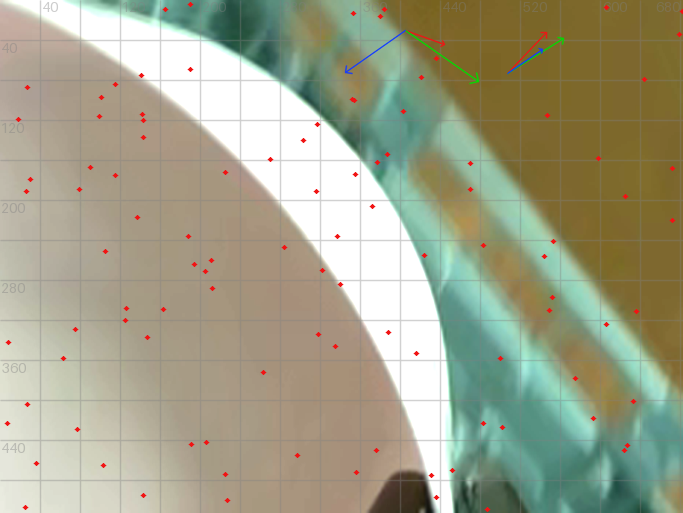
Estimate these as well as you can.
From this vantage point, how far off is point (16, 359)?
Depth: 15.4cm.
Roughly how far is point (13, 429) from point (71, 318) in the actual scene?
That's roughly 1.9cm.
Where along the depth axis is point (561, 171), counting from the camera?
Close to 59.9cm.
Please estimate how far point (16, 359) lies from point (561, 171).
About 49.0cm, straight-line.
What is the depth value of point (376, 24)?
About 44.5cm from the camera.
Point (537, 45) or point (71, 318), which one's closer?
It looks like point (71, 318) is nearer.
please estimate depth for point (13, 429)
The camera is 15.4cm from point (13, 429).
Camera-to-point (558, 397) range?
Looks like 44.1cm.
